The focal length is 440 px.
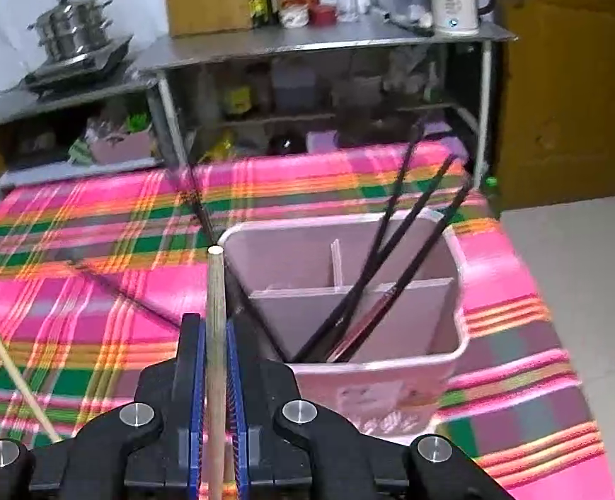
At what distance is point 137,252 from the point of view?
0.49 meters

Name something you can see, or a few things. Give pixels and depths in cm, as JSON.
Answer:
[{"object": "table", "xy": [70, 246], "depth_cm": 50.9}, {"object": "pink holder", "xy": [420, 324], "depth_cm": 28.2}]

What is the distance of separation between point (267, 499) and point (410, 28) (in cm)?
139.5

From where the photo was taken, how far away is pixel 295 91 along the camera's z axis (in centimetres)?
152.6

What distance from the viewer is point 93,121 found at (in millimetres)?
1270

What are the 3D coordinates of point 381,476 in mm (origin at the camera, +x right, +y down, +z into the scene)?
(15, 41, 71)

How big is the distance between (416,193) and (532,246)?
116.5cm

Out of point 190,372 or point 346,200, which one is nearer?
point 190,372

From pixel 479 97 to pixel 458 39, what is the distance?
27.4cm

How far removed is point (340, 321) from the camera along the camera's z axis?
0.27 m

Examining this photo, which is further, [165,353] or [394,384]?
[165,353]

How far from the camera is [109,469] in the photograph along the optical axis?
0.196 ft

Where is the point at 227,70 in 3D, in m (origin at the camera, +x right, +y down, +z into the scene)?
(-0.271, -0.648, 1.461)

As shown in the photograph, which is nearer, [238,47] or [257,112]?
[238,47]

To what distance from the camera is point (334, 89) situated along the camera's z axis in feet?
5.07

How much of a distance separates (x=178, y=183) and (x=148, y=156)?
77.5cm

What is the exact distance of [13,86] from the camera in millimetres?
1366

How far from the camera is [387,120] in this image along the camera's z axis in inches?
56.63
